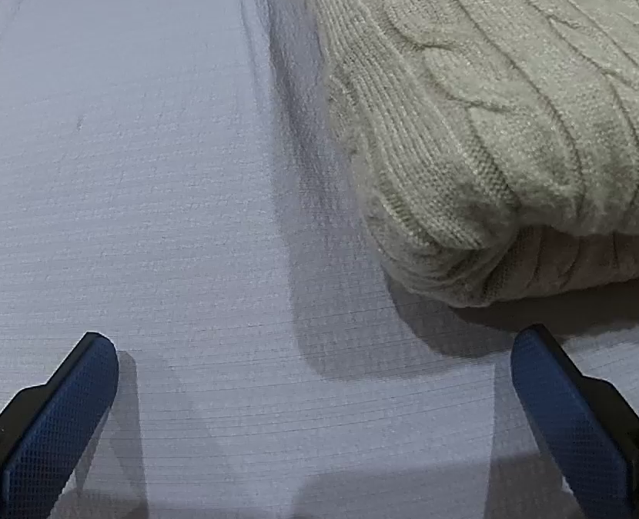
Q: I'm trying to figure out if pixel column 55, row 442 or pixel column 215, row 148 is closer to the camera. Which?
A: Should be pixel column 55, row 442.
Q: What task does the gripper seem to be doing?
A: It seems to be handling a knitted item, perhaps folding it or moving it.
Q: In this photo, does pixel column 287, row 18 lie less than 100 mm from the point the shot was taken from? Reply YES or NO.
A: NO
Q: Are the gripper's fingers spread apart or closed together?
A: Spread apart
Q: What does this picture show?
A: A cream cable-knit item lies on a pale lavender-grey fabric surface, with two dark blue and black gripper fingers at the lower edges.
